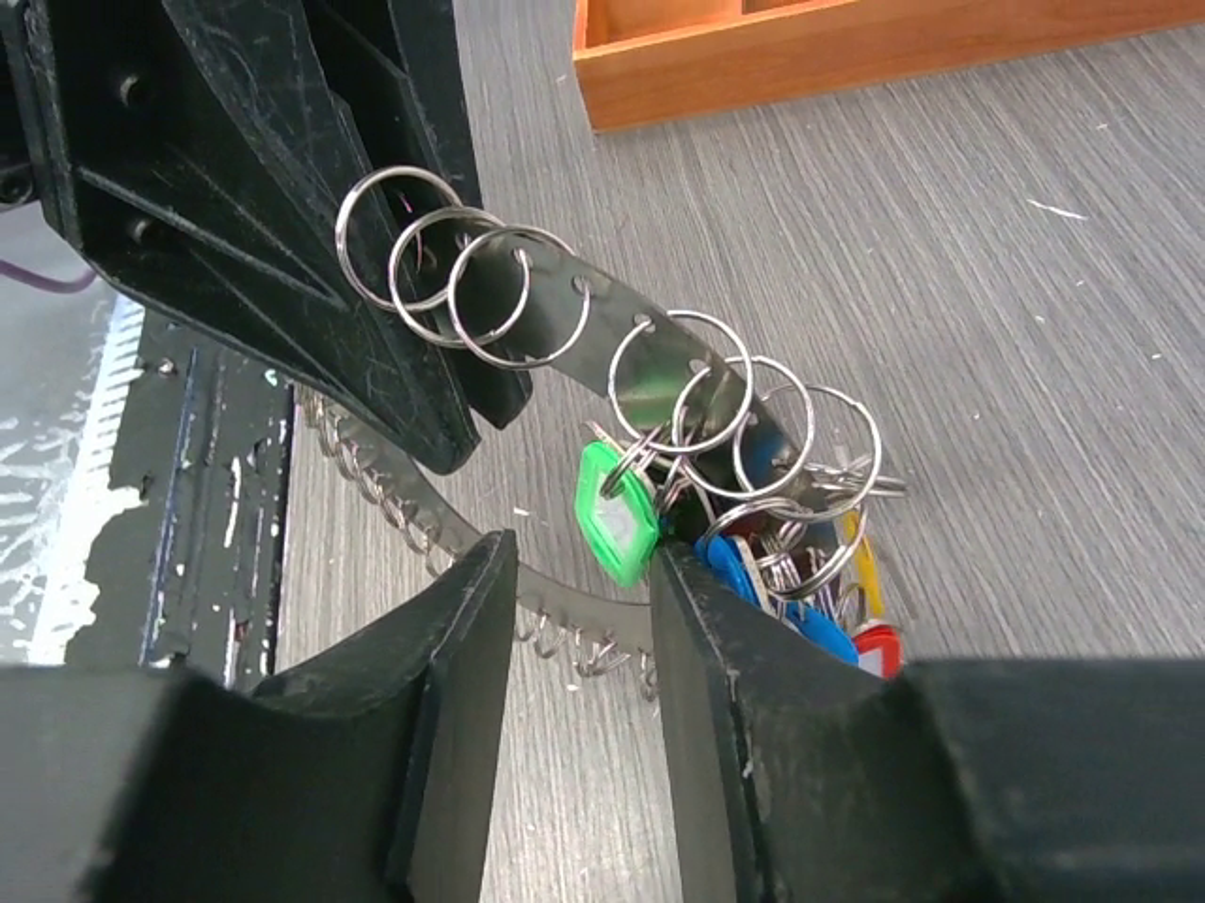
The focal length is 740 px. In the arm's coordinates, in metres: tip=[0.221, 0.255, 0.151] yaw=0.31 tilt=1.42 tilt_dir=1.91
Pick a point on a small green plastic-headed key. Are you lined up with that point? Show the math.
Small green plastic-headed key: at (622, 531)
Spot straight below the gripper: (581, 548)
Gap right in the picture: about 0.010 m
Gap up in the picture: about -0.002 m
Picture right, in the arm's axes = (cos(yaw), sin(yaw)) = (cos(0.31), sin(0.31)) = (0.952, 0.305)
Picture up, in the arm's axes = (-sin(yaw), cos(yaw)) = (-0.305, 0.952)
Move = gap right * picture right + gap up * picture up = 0.010 * (0.952, 0.305) + (-0.002) * (-0.305, 0.952) = (0.010, 0.001) m
Target = tip + move = (0.221, 0.255) + (0.010, 0.001) = (0.231, 0.256) m
Distance to move = sqrt(0.010^2 + 0.001^2) = 0.010 m
Lined up (within 0.02 m)? 0.010 < 0.02, so yes
